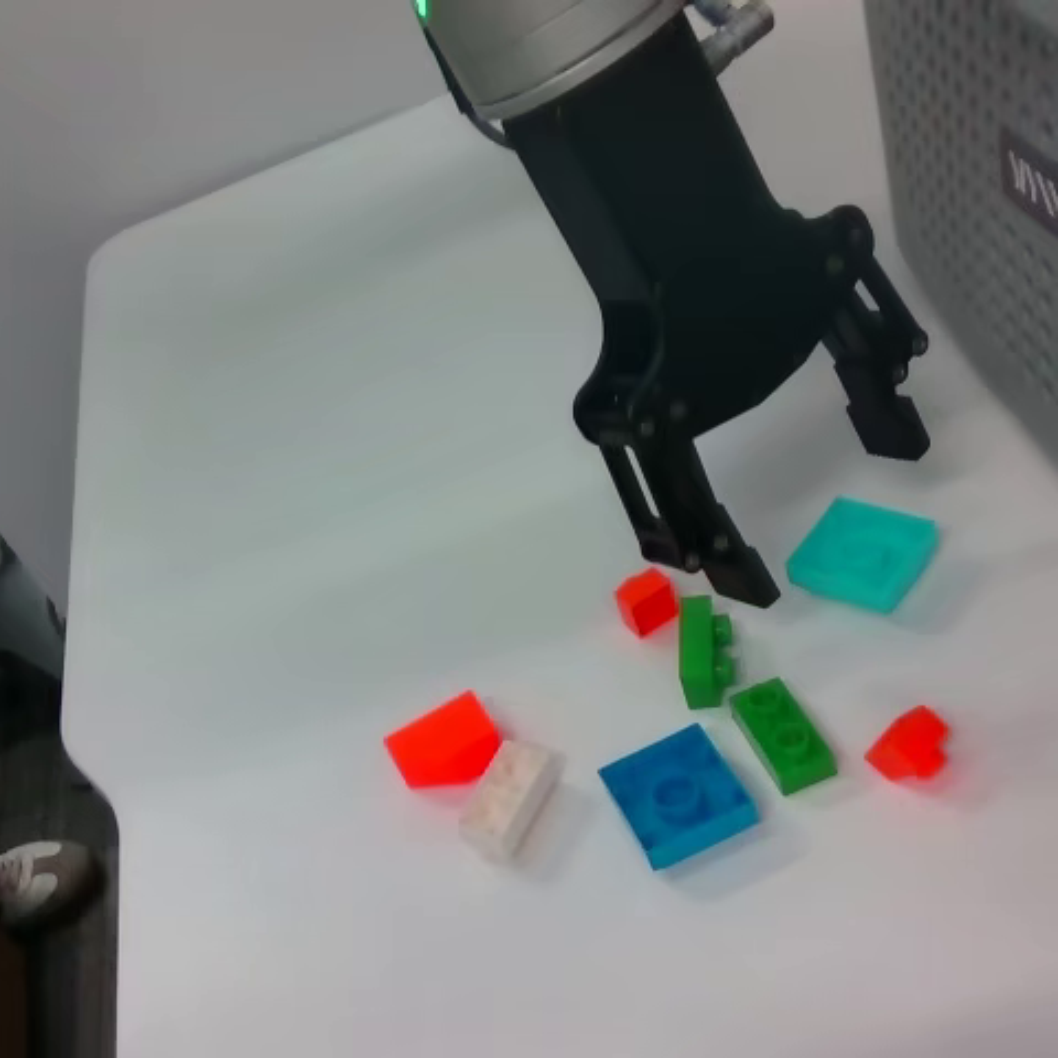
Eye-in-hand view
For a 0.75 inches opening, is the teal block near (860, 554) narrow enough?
Nope
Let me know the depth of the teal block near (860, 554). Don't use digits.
Sixteen inches
